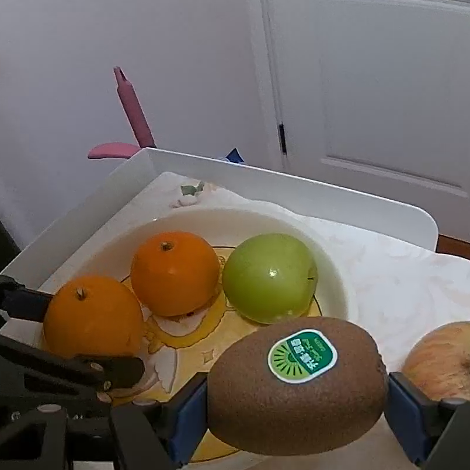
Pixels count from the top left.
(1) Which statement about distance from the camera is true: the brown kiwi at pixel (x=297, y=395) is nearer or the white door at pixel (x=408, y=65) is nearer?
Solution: The brown kiwi is nearer.
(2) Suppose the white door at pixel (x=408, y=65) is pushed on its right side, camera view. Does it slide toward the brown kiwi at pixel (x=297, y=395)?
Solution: Yes.
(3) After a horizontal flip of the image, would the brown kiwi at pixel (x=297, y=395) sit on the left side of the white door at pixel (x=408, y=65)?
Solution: No.
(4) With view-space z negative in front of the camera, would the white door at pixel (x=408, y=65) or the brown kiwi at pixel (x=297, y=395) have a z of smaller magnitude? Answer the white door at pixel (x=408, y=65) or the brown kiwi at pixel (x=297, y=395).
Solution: The brown kiwi.
